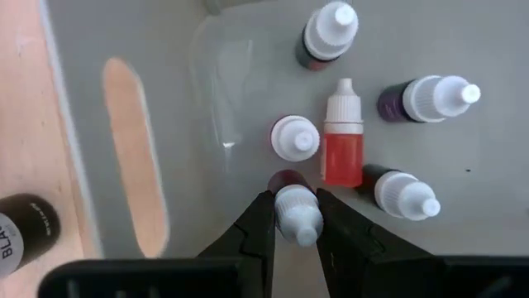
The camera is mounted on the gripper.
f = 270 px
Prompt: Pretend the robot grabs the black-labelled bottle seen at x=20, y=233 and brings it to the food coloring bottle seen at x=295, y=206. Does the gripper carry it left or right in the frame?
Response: right

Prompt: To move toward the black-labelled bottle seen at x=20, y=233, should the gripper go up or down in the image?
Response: down

